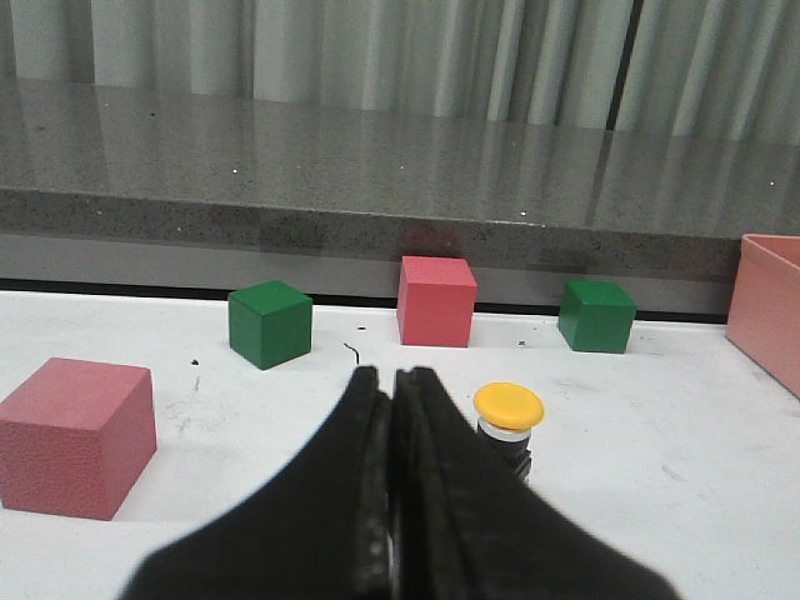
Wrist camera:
Suppose someone exchanges the positions of the green cube @ (268, 313) and the pink cube @ (76, 424); where would the pink cube @ (76, 424) sit relative to the green cube @ (268, 313) in the photo, right or left?
A) right B) left
A) right
If an object sitting exactly at the photo's centre swapped places with the green cube @ (268, 313), which way would the green cube @ (268, 313) move, left or right?
A) right B) left
A) right
If this image were split down the middle into two tiles, which tile would hold the pink cube @ (76, 424), left or right?
A) left B) right
A) left
If a waterline drawn on the image rose steadily from its bottom edge, which of the pink cube @ (76, 424) or the green cube @ (268, 313) would it reach first?
A) the pink cube B) the green cube
A) the pink cube
Stretching a string straight from the camera to each, which of the pink cube @ (76, 424) or the green cube @ (268, 313) needs more string?
A) the green cube B) the pink cube
A) the green cube
